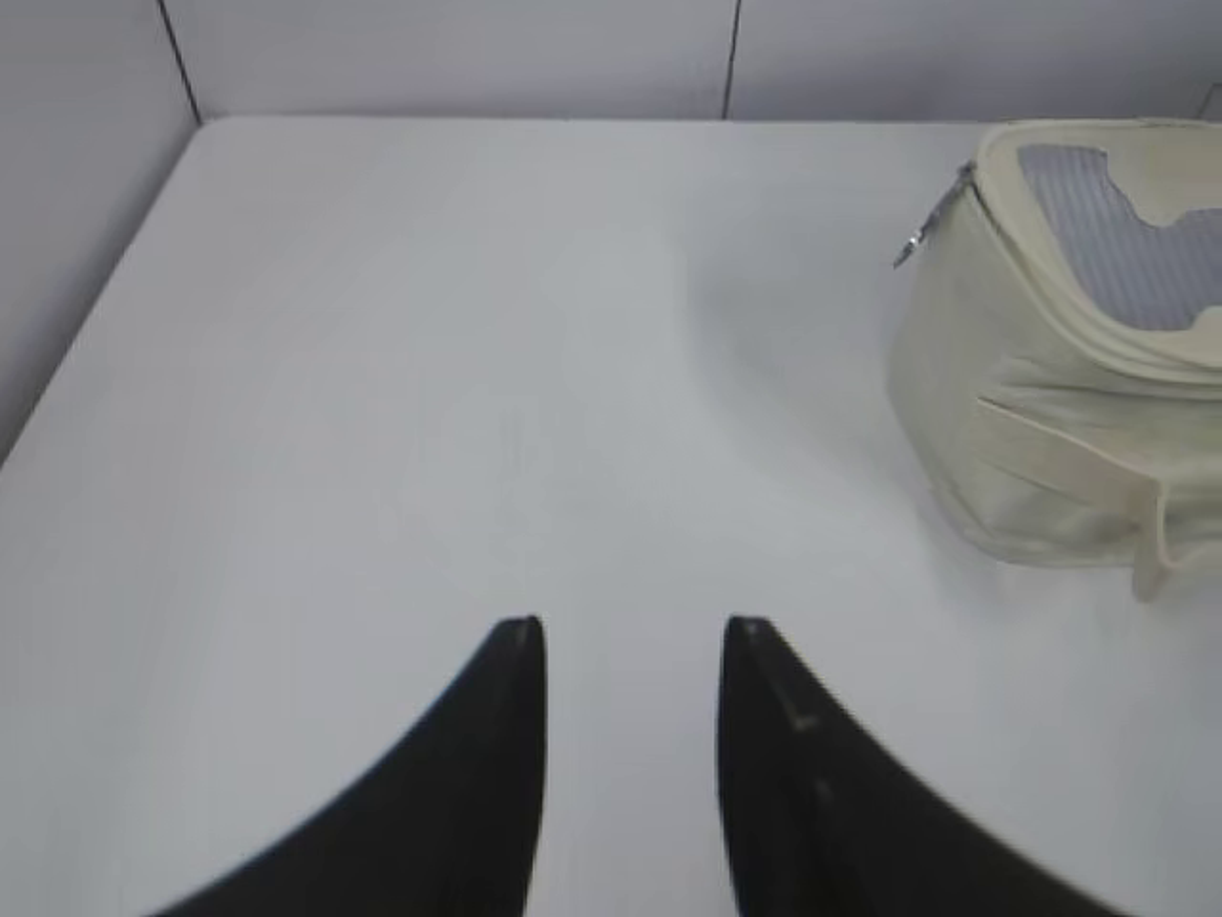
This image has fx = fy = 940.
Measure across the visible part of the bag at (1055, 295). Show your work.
Real size ≈ 19.6 cm
Edge pixels: (1055, 123), (1055, 564)
Size in pixels = 564 - 123 = 441 px
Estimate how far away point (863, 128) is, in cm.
68.9
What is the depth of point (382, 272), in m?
0.565
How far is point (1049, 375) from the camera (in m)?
0.363
